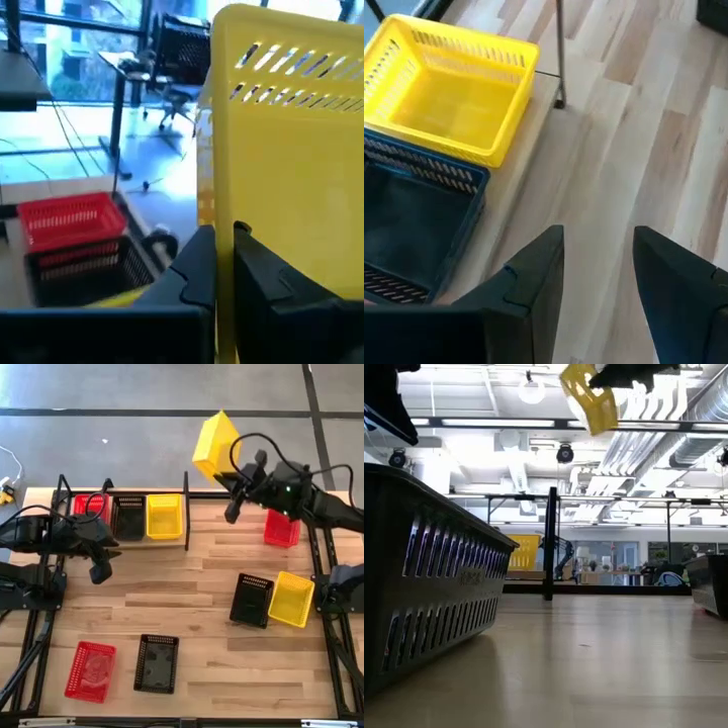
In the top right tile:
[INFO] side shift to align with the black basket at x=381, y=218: Left by 188mm.
